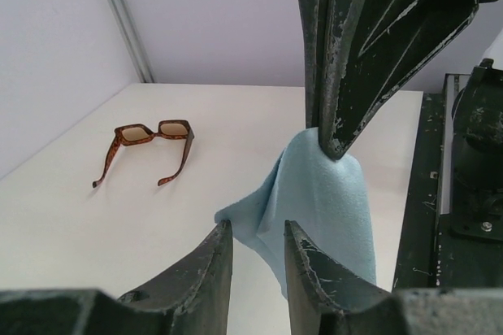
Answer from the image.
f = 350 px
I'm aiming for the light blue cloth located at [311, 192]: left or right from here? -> Right
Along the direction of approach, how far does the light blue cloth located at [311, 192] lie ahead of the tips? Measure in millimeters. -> About 6 mm
